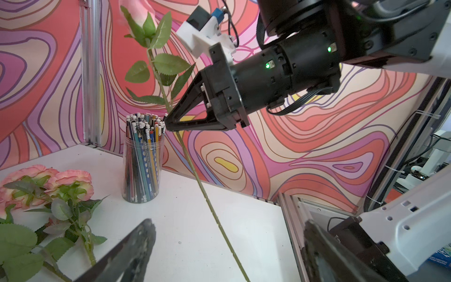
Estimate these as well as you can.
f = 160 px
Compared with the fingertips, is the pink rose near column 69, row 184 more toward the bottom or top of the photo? The pink rose near column 69, row 184 is closer to the top edge than the fingertips.
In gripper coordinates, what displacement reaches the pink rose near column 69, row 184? Go 31.0 centimeters to the left, 12.8 centimeters down and 17.7 centimeters forward.
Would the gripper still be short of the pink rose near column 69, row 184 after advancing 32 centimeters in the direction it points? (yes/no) no
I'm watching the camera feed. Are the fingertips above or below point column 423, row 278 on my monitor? In the photo, the fingertips are above point column 423, row 278.
